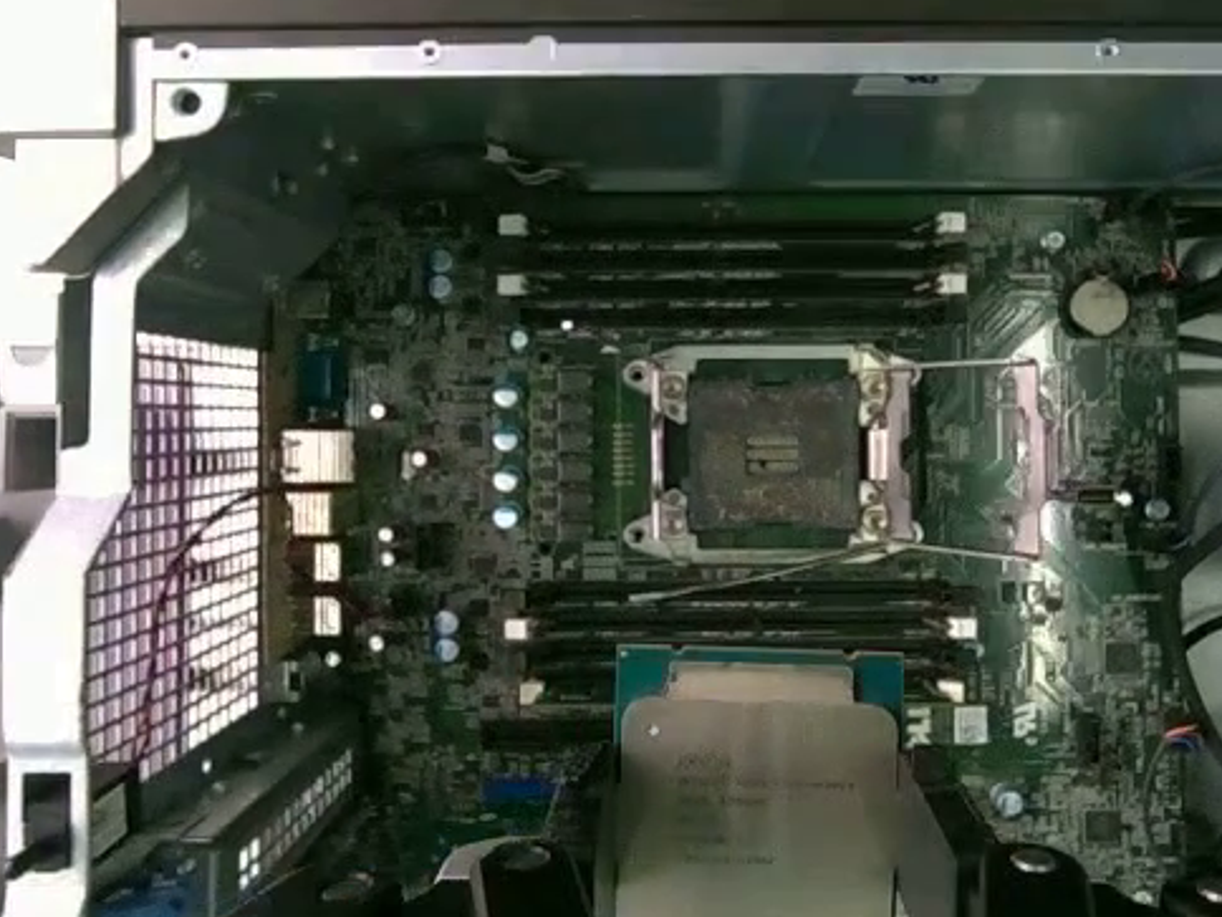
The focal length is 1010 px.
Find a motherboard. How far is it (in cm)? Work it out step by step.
Location: (849, 423)
Edges: (292, 530), (1171, 546)
Apparent size = sqrt((1171 - 292)^2 + (546 - 530)^2) = 879 px
Physical size ≈ 29.5 cm
Depth = focal length * physical size / apparent size = 1010 * 29.5 / 879 = 33.9 cm
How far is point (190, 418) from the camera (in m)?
0.26
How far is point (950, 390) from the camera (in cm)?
35.0
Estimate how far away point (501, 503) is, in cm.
34.7
